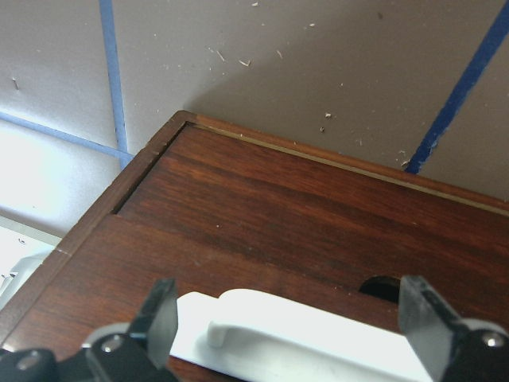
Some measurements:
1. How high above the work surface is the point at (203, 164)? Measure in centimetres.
5.4
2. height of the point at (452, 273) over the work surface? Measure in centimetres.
7.8
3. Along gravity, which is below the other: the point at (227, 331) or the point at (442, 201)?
point at (442, 201)
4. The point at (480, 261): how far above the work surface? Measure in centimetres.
6.2
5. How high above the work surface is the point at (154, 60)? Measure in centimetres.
0.0
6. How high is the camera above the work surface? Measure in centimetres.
23.1
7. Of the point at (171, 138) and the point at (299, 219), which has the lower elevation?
point at (171, 138)
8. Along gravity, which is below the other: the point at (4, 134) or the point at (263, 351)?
point at (4, 134)
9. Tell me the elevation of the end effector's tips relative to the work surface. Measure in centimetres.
14.1
